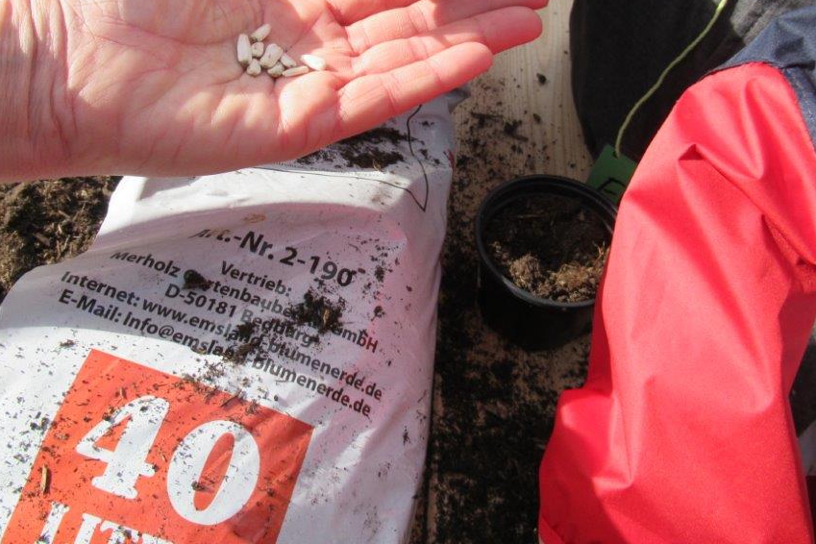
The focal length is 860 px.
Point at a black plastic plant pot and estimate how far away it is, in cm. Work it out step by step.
Pixel: (517, 301)
Endpoints: (525, 348), (542, 175)
Size in pixels = √((542 - 525)² + (348 - 175)²) = 174 px
True size ≈ 11.0 cm
Distance = focal length × true size / size in pixels = 860 × 11.0 / 174 = 54.4 cm
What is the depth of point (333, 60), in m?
0.525
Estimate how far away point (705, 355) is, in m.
0.389
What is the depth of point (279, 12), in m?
0.547
